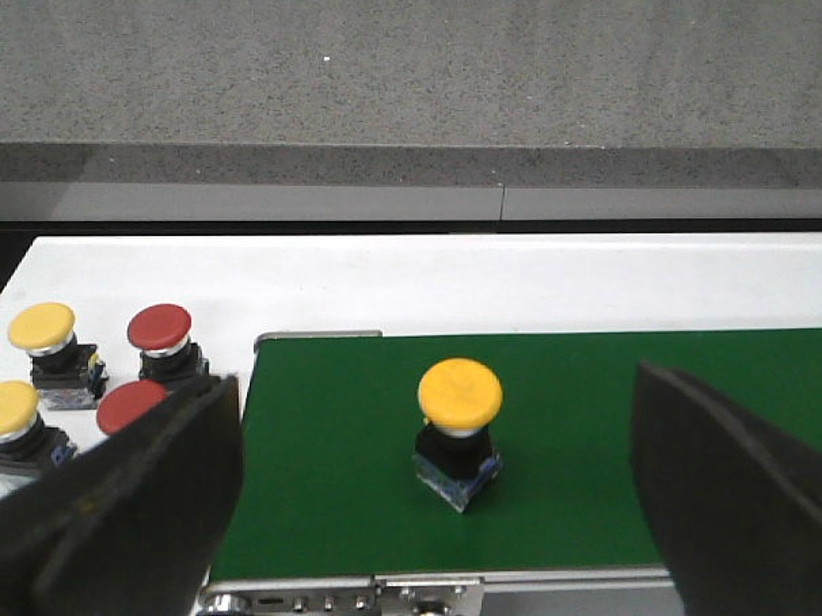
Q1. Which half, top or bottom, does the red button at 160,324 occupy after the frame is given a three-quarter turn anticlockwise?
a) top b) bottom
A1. a)

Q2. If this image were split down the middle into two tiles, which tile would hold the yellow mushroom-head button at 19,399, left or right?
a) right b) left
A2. b)

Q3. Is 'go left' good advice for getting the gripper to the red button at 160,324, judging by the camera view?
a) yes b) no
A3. a)

